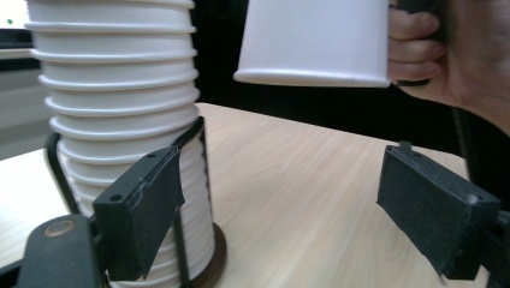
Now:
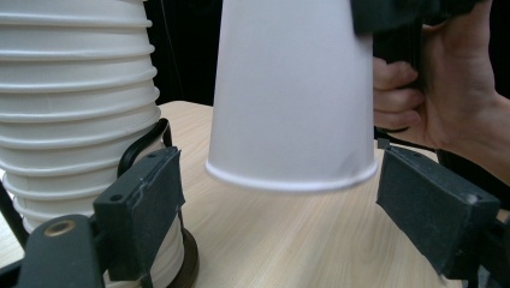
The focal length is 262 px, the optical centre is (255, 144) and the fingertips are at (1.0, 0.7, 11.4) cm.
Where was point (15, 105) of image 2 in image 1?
[85, 101]
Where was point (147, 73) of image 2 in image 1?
[190, 74]
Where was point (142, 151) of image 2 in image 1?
[185, 145]
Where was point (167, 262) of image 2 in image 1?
[199, 252]
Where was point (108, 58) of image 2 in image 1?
[161, 60]
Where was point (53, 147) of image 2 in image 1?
[113, 138]
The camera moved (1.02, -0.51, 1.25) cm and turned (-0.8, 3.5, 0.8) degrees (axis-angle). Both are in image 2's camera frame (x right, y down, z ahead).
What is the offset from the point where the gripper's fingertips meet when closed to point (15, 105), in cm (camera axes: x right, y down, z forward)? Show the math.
Same point in image 1: (85, 101)
Lens distortion: small
Without the rotation = (85, 101) rotated by (0.8, -3.5, -0.8) degrees = (60, 98)
Disparity in x = 60 − 15 = 45 px
Pixels from centre = 60 − 255 = -195 px
Depth = (focal length × move right − pixels from centre × move ahead) ÷ disparity = (262 × 1.02 − (-195) × 1.25) ÷ 45 = (267.24 − (-243.75)) ÷ 45 = 510.99 ÷ 45 = 11.4 cm
Right of the camera ≈ -10.6 cm
Down from the camera ≈ -1.7 cm
From the fingertips = (right, down, depth) − fingertips = (-10.6, -1.7, 11.4) − (1.0, 0.7, 11.4) = (-11.6, -2.4, 0.0) cm
Would the fingertips close on that exact spot? no
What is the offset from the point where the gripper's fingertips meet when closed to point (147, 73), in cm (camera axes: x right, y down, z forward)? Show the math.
Same point in image 1: (190, 74)
Lens distortion: small
Without the rotation = (190, 74) rotated by (0.8, -3.5, -0.8) degrees = (171, 70)
Disparity in x = 171 − 147 = 24 px
Pixels from centre = 171 − 255 = -84 px
Depth = (focal length × move right − pixels from centre × move ahead) ÷ disparity = (262 × 1.02 − (-84) × 1.25) ÷ 24 = (267.24 − (-105)) ÷ 24 = 372.24 ÷ 24 = 15.5 cm
Right of the camera = (x − centre x) × depth ÷ focal length = (147 − 255) × 15.5 ÷ 262 = -6.4 cm
Down from the camera = (y − centre y) × depth ÷ focal length = (73 − 144) × 15.5 ÷ 262 = -4.2 cm
From the fingertips = (right, down, depth) − fingertips = (-6.4, -4.2, 15.5) − (1.0, 0.7, 11.4) = (-7.4, -4.9, 4.1) cm
Would the fingertips close on that exact spot? no
